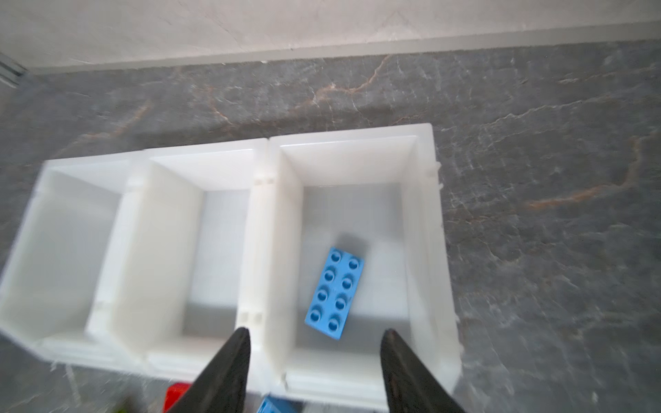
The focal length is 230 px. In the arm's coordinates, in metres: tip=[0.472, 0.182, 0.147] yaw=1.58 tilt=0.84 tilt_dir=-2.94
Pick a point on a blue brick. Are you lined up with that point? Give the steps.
Blue brick: pixel (334, 293)
Spot straight below the gripper: (341, 316)
Offset right in the picture ≈ -0.005 m
Offset up in the picture ≈ 0.017 m
Picture right, in the arm's axes = (cos(yaw), sin(yaw)) = (cos(1.58), sin(1.58)) = (-0.009, 1.000)
Picture up, in the arm's axes = (-sin(yaw), cos(yaw)) = (-1.000, -0.009)
Move = offset right · picture right + offset up · picture up = -0.005 · (-0.009, 1.000) + 0.017 · (-1.000, -0.009) = (-0.017, -0.005) m
Goal = tip + move = (0.472, 0.182) + (-0.017, -0.005) = (0.455, 0.177) m
Distance to move = √((-0.017)² + (-0.005)²) = 0.018 m
Lined up (within 0.02 m)? 0.018 < 0.02, so yes
